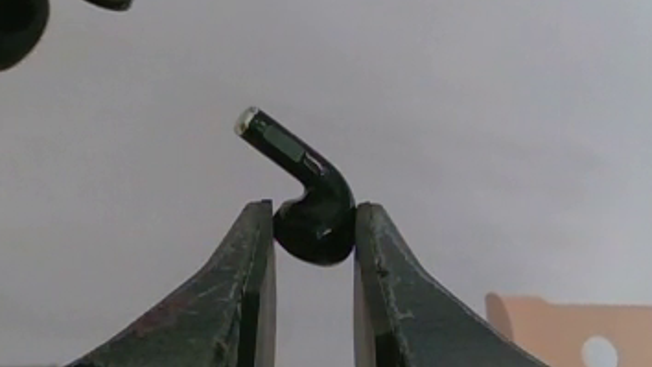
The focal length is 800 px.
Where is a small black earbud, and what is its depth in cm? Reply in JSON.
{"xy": [314, 220], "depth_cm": 14.5}
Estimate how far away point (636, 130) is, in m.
0.64
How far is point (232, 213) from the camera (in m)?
0.64
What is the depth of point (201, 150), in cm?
63.4
